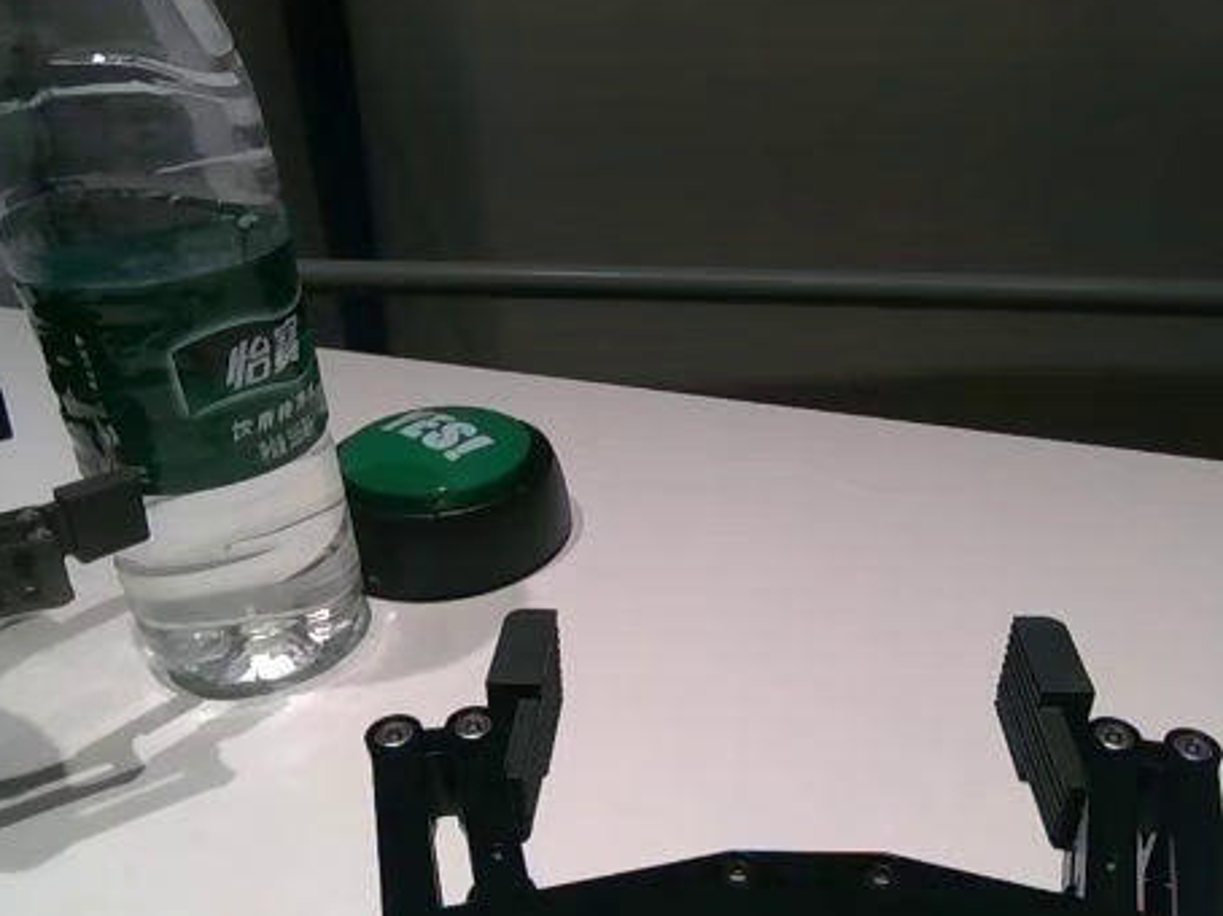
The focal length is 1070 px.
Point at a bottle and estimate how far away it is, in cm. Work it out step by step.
Pixel: (122, 157)
Endpoints: (25, 301), (286, 224)
Span in the image = √((286 - 25)² + (301 - 224)²) = 272 px
Actual span ≈ 6.0 cm
Distance from the camera = focal length · actual span / span in the image = 1070 · 6.0 / 272 = 23.6 cm
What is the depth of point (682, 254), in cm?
94.3
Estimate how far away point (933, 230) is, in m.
0.893
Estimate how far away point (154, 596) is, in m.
0.283
